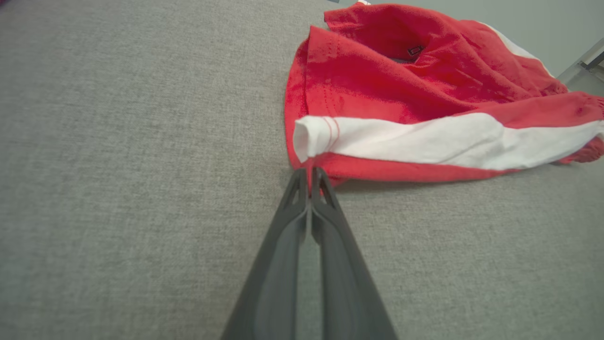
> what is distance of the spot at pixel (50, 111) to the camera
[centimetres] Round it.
10 centimetres
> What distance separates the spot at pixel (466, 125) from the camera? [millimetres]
135 millimetres
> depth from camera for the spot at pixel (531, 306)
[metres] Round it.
0.12 metres
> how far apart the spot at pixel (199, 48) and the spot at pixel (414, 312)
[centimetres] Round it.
20 centimetres
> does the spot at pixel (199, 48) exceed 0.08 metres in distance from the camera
yes
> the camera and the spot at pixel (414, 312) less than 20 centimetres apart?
yes
